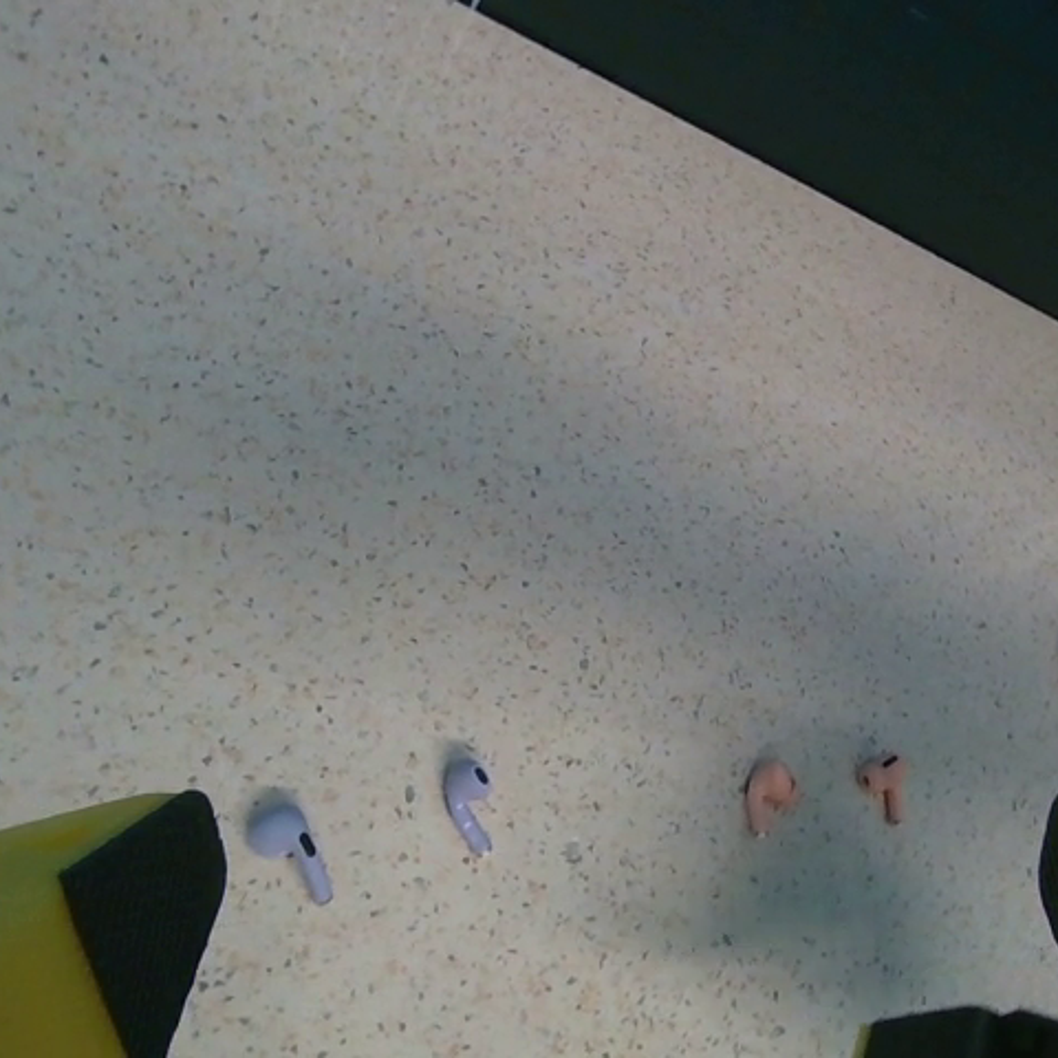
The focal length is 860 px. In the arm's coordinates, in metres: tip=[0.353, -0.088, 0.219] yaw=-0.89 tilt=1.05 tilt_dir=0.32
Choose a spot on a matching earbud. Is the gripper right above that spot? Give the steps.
Matching earbud: pixel (278, 832)
Where the gripper would land: (260, 916)
Error right in the image ≈ 0.000 m
Error up in the image ≈ 0.023 m
Image right, in the arm's axes = (cos(yaw), sin(yaw)) = (cos(-0.89), sin(-0.89)) = (0.629, -0.777)
Image up, in the arm's axes = (-sin(yaw), cos(yaw)) = (0.777, 0.629)
Move = error right × image right + error up × image up = 0.000 × (0.629, -0.777) + 0.023 × (0.777, 0.629) = (0.018, 0.014) m
Goal = tip + move = (0.353, -0.088) + (0.018, 0.014) = (0.371, -0.074) m
Distance to move = √(0.018² + 0.014²) = 0.023 m
Lined up (within 0.02 m)? 0.023 ≥ 0.02, so no
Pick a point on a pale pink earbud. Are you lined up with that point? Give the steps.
Pale pink earbud: pixel (880, 776)
Where the gripper would land: (260, 916)
Error right in the image ≈ 0.250 m
Error up in the image ≈ 0.066 m
Image right, in the arm's axes = (cos(yaw), sin(yaw)) = (cos(-0.89), sin(-0.89)) = (0.629, -0.777)
Image up, in the arm's axes = (-sin(yaw), cos(yaw)) = (0.777, 0.629)
Move = error right × image right + error up × image up = 0.250 × (0.629, -0.777) + 0.066 × (0.777, 0.629) = (0.209, -0.153) m
Goal = tip + move = (0.353, -0.088) + (0.209, -0.153) = (0.562, -0.241) m
Distance to move = √(0.209² + (-0.153)²) = 0.259 m
Lined up (within 0.02 m)? 0.259 ≥ 0.02, so no
